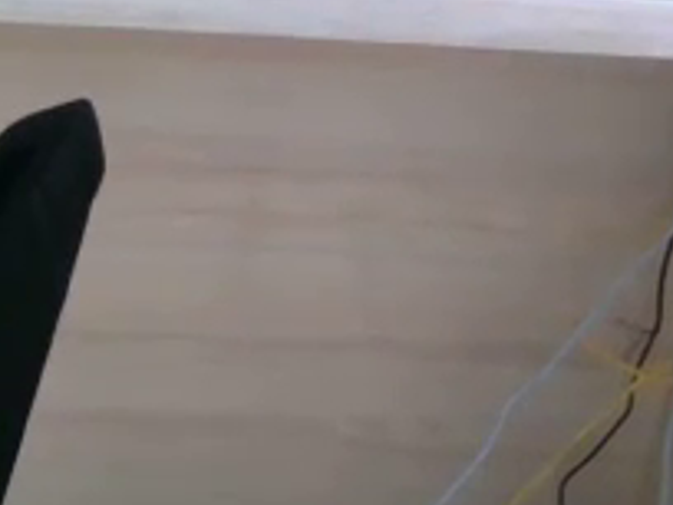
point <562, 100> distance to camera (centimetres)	81.5
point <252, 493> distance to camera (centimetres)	119.1
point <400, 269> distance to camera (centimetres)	94.8
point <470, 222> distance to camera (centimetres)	90.5
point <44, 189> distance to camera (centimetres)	11.7
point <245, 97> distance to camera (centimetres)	82.6
